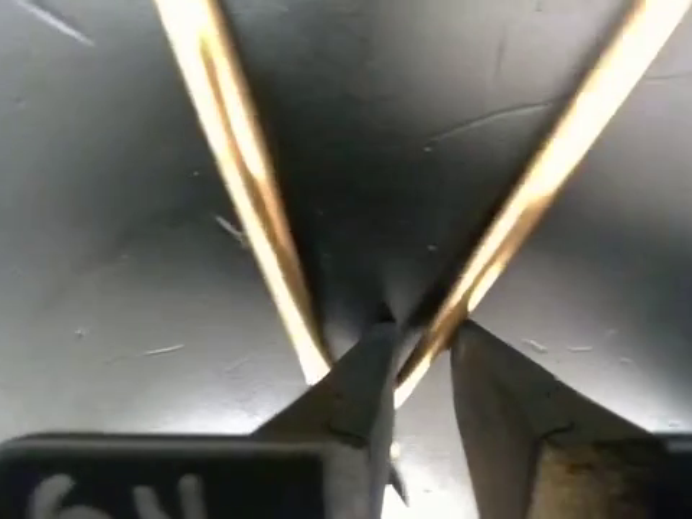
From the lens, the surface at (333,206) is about 3.5 inches away.
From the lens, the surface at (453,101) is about 3.2 inches away.
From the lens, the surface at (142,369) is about 4.0 inches away.
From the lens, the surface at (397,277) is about 3.8 inches away.
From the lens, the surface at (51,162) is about 3.2 inches away.
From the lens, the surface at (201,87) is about 2.9 inches away.
